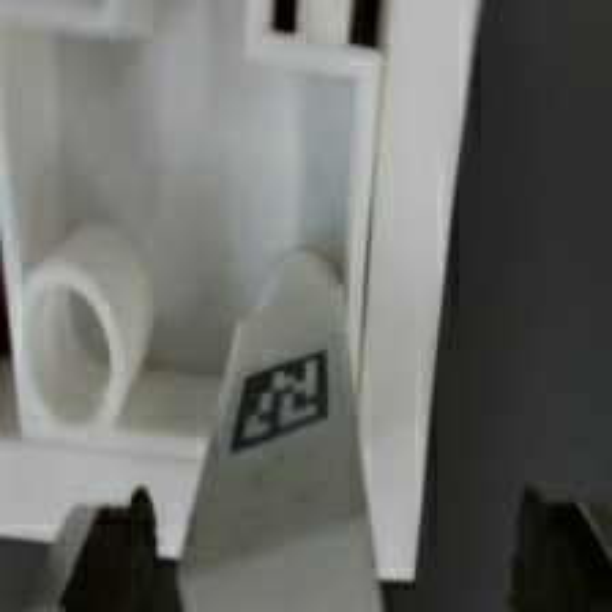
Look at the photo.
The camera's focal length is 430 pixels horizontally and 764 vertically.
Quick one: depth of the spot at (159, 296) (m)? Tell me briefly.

0.15 meters, roughly.

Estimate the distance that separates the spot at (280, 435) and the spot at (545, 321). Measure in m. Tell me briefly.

roughly 0.11 meters

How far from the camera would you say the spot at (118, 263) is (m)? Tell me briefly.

0.14 meters.

